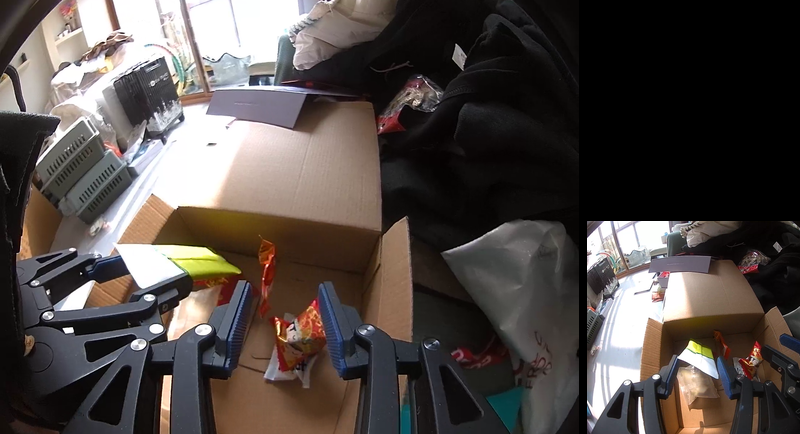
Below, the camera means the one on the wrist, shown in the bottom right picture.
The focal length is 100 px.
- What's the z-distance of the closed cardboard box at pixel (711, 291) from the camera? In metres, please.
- Approximately 0.220 metres.
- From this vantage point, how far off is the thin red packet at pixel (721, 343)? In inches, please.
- About 9.1 inches.
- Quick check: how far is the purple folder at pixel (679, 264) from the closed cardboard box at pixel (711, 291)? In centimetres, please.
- My estimate is 14.7 centimetres.
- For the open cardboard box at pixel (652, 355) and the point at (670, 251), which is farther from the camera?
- Looks like the point at (670, 251).
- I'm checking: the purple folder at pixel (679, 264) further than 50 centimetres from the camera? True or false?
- False
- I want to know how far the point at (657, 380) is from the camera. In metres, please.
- 0.067 metres.
